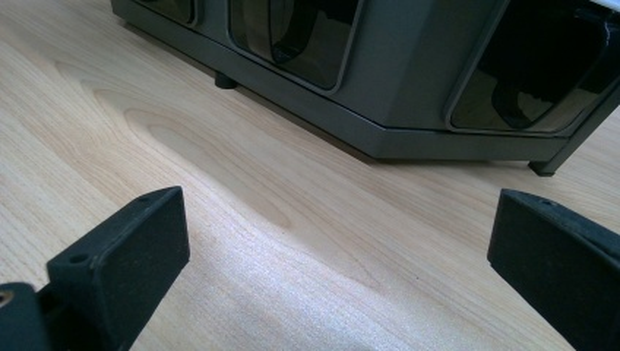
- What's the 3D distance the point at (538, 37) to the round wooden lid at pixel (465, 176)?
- not found
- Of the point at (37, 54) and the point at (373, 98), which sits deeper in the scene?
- the point at (37, 54)
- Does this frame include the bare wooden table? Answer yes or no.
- yes
